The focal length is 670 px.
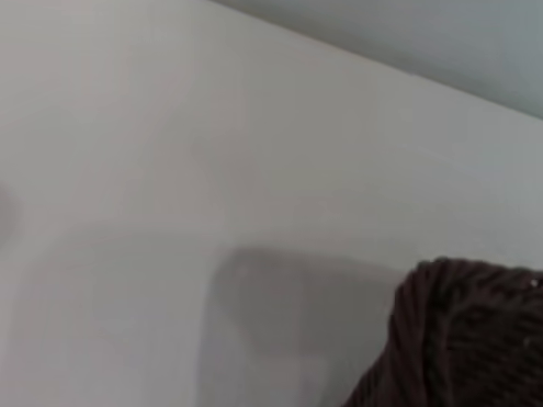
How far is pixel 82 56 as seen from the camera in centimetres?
27.1

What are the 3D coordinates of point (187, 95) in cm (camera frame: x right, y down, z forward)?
(-3.7, -4.7, 29.0)

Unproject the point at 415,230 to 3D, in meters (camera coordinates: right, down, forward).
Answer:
(0.069, 0.013, 0.324)

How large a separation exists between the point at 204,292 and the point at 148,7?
0.439 feet

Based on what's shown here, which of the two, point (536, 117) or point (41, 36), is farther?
point (536, 117)

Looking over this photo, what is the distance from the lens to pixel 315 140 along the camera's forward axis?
0.317 m

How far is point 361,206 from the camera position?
1.030 ft

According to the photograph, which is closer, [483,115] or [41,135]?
[41,135]

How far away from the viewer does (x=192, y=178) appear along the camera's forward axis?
27.3 cm

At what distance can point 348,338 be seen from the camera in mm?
278

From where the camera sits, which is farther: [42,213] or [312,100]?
[312,100]

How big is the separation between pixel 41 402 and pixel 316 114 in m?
0.182

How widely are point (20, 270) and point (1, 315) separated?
0.053 ft

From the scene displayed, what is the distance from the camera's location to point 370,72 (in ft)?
1.179

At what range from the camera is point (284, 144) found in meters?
0.306

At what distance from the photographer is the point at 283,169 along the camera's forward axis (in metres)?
0.300

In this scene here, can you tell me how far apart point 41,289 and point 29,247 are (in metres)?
0.015
